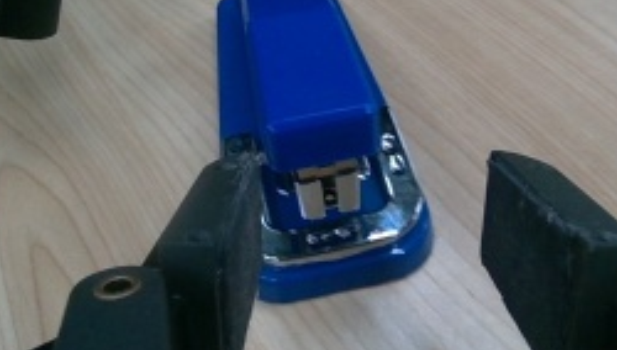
(1) What is the distance between the surface at column 235, row 171 and the surface at column 144, row 134, measured point to point? Roughly is fine. Spell it out.
Solution: Eleven centimetres.
(2) What is the distance between the surface at column 613, row 119 and the surface at column 292, row 240, measured point to point? Roughly is fine. Spell it out.
Solution: Twelve centimetres.
(3) What is the distance between the surface at column 388, row 306 and the surface at column 97, row 33, measured point to point? Roughly is fine. Spell it out.
Solution: Seventeen centimetres.
(4) Which is closer to the camera if you compare the surface at column 235, row 171 and the surface at column 492, row 25?
Solution: The surface at column 235, row 171.
(5) Range to the surface at column 144, row 134? Roughly is fine. Spell it out.
Solution: Nineteen centimetres.
